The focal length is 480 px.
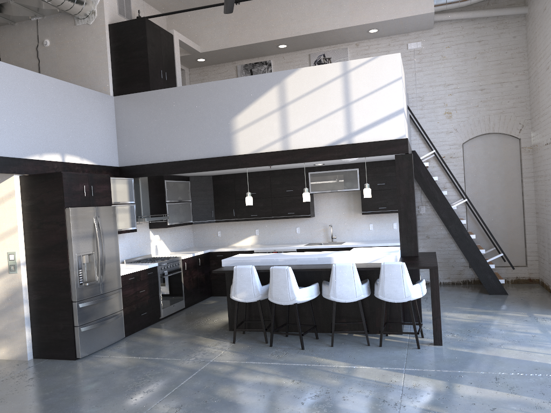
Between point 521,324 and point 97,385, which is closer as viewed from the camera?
point 97,385

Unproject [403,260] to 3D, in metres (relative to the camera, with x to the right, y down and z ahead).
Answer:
(1.56, 0.57, 5.81)

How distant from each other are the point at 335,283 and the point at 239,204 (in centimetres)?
404

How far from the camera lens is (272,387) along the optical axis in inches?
170

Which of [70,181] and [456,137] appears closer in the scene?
[70,181]

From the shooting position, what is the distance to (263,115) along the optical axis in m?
6.73

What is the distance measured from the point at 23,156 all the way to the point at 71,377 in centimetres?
267

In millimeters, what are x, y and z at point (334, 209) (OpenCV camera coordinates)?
(1099, -82, 8822)

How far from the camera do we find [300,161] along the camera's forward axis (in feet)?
21.5

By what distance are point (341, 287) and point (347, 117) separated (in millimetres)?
2361

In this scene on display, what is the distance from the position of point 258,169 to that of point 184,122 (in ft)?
5.93

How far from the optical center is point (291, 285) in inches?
212

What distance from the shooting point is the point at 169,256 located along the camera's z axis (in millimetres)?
8006

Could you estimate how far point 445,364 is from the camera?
461 centimetres

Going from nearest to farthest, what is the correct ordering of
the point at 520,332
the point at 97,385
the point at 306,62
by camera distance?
the point at 97,385
the point at 520,332
the point at 306,62

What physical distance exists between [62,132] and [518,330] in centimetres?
623

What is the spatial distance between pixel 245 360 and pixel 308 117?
3.31 m

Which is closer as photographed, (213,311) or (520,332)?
(520,332)

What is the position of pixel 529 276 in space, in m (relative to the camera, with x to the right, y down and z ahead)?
(4.38, 1.08, 8.24)

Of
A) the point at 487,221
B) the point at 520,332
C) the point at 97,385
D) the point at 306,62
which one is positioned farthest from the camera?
the point at 306,62

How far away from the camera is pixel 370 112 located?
6.28 m

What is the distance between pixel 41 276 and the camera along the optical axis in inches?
221

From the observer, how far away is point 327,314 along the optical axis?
5.97 m
